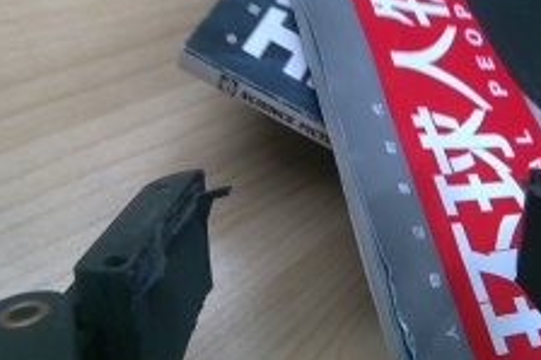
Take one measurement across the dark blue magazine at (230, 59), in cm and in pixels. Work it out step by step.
Physical size ≈ 3.1 cm
Endpoints: (189, 71), (301, 41)
Size in the image = √((301 − 189)² + (71 − 41)²) = 116 px
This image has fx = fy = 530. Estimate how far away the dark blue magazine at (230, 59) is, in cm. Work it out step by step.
Distance = focal length × physical size ÷ size in the image = 530 × 3.1 ÷ 116 = 14.2 cm
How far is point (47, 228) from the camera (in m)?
0.15
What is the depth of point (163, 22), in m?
0.20
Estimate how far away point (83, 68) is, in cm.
17.9
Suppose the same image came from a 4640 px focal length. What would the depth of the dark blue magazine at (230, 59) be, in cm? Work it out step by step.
Distance = focal length × physical size ÷ size in the image = 4640 × 3.1 ÷ 116 = 124.0 cm
